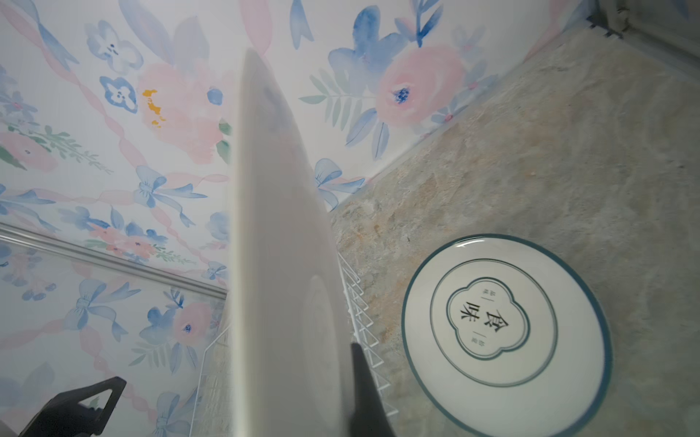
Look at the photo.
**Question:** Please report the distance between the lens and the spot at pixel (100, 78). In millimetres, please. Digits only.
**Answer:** 416

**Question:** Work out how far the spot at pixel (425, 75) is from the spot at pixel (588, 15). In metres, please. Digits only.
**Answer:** 0.214

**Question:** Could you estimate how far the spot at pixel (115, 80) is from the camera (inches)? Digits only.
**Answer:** 16.5

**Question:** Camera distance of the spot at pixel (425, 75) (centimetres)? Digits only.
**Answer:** 40.6

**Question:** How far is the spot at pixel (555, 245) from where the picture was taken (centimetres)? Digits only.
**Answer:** 25.5

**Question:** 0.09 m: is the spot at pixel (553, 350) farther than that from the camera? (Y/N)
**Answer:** Y

